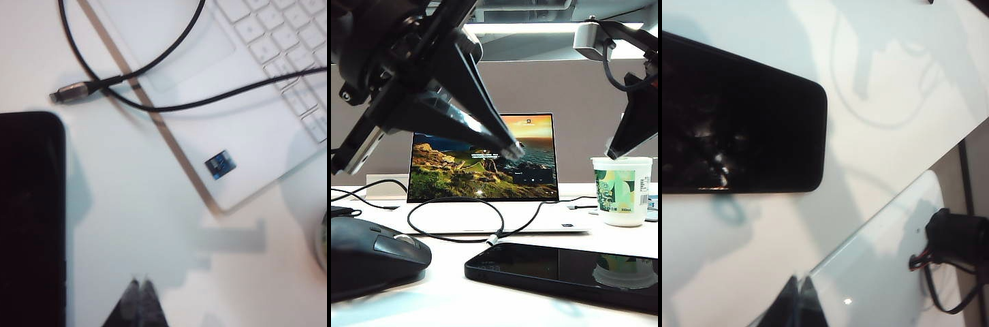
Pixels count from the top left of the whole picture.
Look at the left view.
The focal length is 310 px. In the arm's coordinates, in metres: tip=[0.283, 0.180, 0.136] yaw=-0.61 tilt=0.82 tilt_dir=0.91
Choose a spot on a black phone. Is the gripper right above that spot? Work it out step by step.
Black phone: at (3, 220)
Going straight down, the gripper lands at: (145, 264)
Error right in the image ≈ -0.086 m
Error up in the image ≈ 0.024 m
Image right, in the arm's axes = (cos(yaw), sin(yaw)) = (cos(-0.61), sin(-0.61)) = (0.820, -0.573)
Image up, in the arm's axes = (-sin(yaw), cos(yaw)) = (0.573, 0.820)
Move = error right × image right + error up × image up = -0.086 × (0.820, -0.573) + 0.024 × (0.573, 0.820) = (-0.057, 0.069) m
Goal = tip + move = (0.283, 0.180) + (-0.057, 0.069) = (0.226, 0.249) m
Length of the move = √((-0.057)² + 0.069²) = 0.089 m
Lined up (within 0.02 m)? 0.089 ≥ 0.02, so no
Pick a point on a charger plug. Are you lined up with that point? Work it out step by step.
Charger plug: at (72, 91)
Going straight down, the gripper lands at: (145, 264)
Error right in the image ≈ -0.054 m
Error up in the image ≈ 0.112 m
Image right, in the arm's axes = (cos(yaw), sin(yaw)) = (cos(-0.61), sin(-0.61)) = (0.820, -0.573)
Image up, in the arm's axes = (-sin(yaw), cos(yaw)) = (0.573, 0.820)
Move = error right × image right + error up × image up = -0.054 × (0.820, -0.573) + 0.112 × (0.573, 0.820) = (0.020, 0.123) m
Goal = tip + move = (0.283, 0.180) + (0.020, 0.123) = (0.303, 0.303) m
Length of the move = √(0.020² + 0.123²) = 0.125 m
Lined up (within 0.02 m)? 0.125 ≥ 0.02, so no
